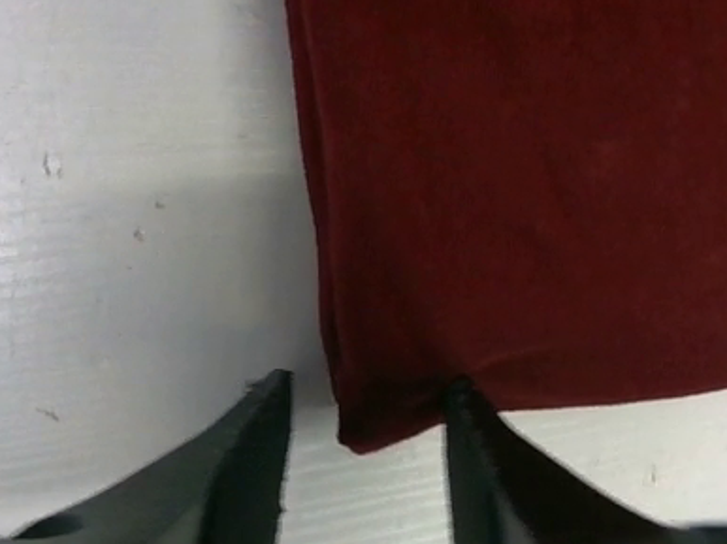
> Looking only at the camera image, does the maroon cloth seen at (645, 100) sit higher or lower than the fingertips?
higher
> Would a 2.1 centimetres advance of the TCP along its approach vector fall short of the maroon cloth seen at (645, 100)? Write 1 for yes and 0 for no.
1
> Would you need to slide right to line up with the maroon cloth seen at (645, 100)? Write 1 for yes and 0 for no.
1
